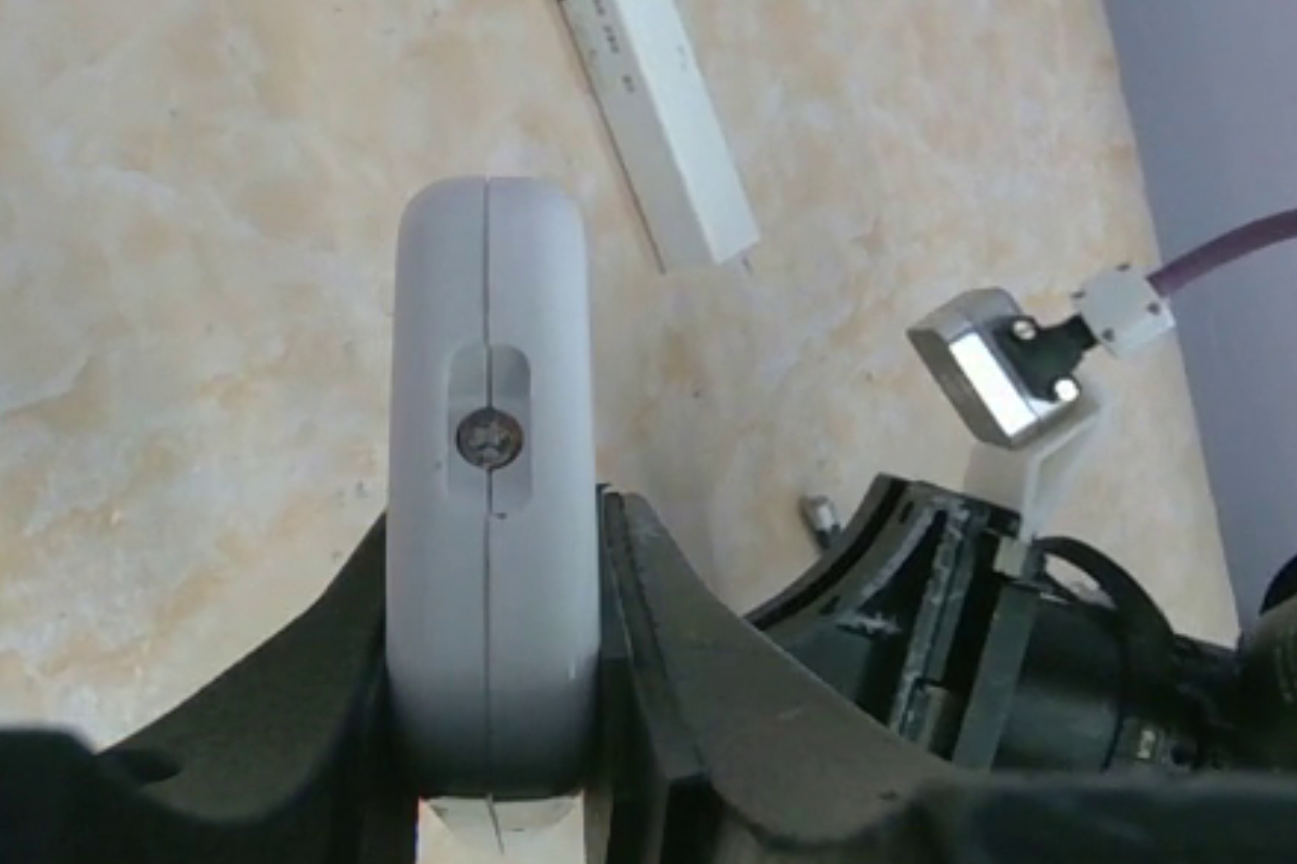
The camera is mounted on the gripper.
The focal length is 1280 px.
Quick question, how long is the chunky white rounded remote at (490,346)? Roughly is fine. 2 in
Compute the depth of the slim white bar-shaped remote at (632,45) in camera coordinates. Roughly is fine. 16 in
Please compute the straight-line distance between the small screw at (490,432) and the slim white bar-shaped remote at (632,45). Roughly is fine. 13 in
